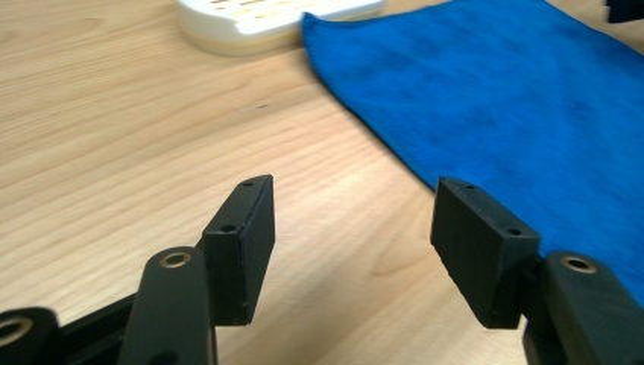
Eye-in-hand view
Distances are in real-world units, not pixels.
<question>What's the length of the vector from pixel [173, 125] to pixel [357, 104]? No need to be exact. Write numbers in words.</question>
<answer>One hundred two millimetres</answer>
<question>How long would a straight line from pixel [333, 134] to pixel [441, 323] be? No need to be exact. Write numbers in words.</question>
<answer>One hundred five millimetres</answer>
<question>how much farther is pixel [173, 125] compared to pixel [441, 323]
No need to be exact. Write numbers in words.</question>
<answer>Thirty-four millimetres</answer>
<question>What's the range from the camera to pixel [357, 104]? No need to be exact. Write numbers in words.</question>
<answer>One hundred ninety-seven millimetres</answer>
